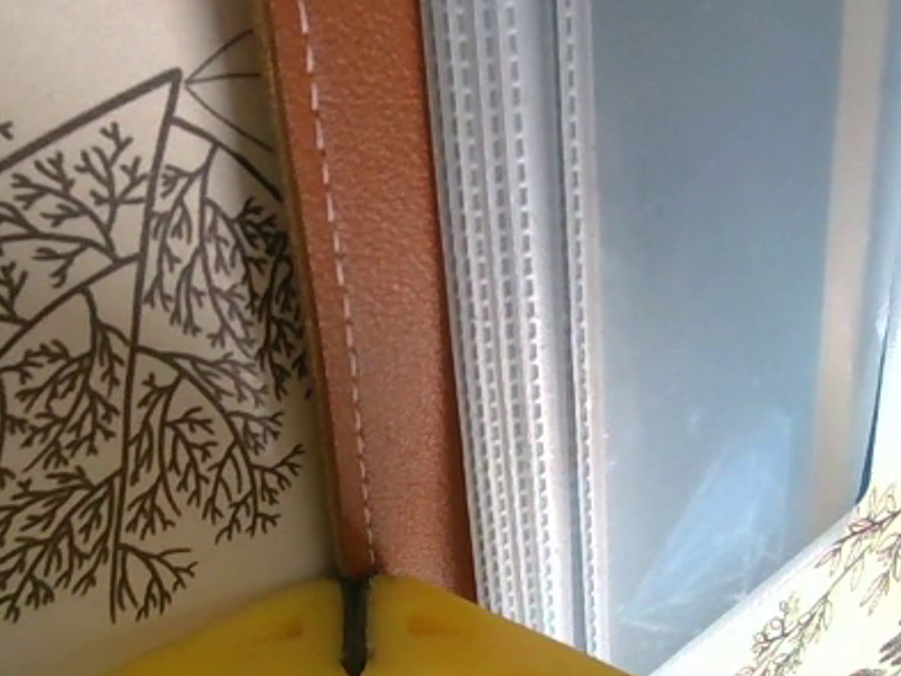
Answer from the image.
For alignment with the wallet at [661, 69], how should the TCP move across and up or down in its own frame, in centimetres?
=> Right: 2.7 cm, then up: 5.6 cm
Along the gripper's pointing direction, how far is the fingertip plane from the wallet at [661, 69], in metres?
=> 0.009 m
